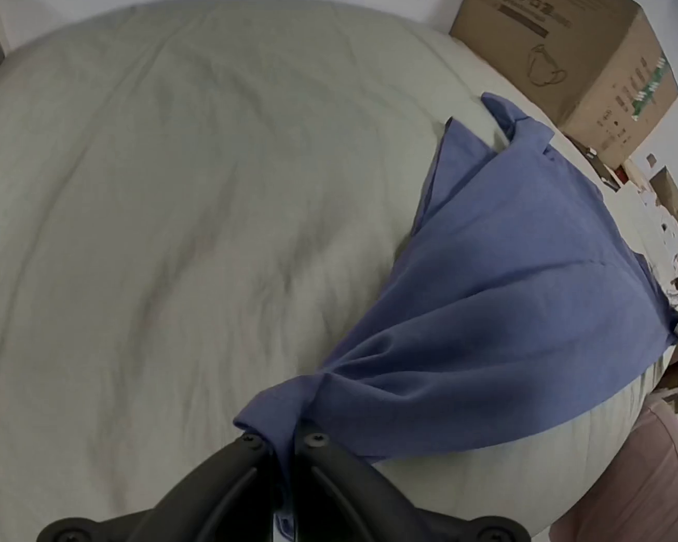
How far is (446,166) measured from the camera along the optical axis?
275 millimetres

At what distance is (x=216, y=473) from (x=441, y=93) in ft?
1.63

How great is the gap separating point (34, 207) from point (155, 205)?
0.11 metres

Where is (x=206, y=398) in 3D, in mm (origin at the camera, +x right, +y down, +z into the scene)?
(-64, 63, 125)

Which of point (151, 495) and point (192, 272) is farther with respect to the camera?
point (192, 272)

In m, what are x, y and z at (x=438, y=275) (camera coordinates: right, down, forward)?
(0.066, 0.002, 0.191)

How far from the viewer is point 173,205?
0.17 metres

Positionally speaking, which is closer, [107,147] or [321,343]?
[321,343]

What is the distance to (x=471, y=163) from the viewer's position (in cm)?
29.4

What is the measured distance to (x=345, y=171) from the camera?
228 millimetres

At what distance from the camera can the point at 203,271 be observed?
15.7 centimetres

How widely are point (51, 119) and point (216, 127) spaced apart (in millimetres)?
211

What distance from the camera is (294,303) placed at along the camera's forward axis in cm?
16.3

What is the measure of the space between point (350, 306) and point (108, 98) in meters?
0.33

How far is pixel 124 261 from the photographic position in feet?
0.47

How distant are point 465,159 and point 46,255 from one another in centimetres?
38.5

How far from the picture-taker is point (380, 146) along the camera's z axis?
0.26 metres

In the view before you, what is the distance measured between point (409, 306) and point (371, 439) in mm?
82

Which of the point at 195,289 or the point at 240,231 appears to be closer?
the point at 195,289

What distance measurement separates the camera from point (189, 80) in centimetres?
25.7

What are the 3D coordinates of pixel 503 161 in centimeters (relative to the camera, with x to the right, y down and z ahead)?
(19.7, -13.0, 30.5)
